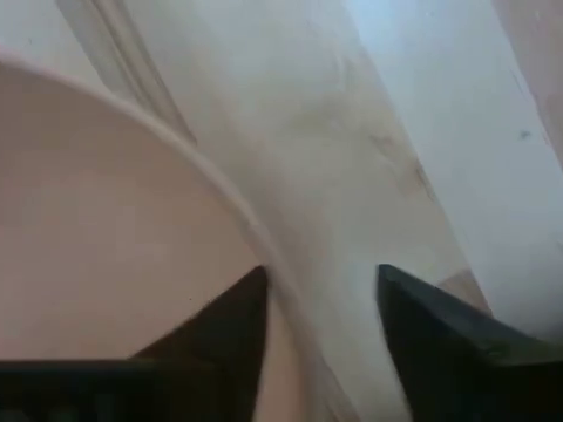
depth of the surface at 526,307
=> About 14.1 cm.
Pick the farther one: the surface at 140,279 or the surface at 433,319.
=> The surface at 140,279.
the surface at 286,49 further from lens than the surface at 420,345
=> Yes.
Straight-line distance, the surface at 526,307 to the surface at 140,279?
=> About 14.8 cm.
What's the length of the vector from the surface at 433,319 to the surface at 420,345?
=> About 0.9 cm.
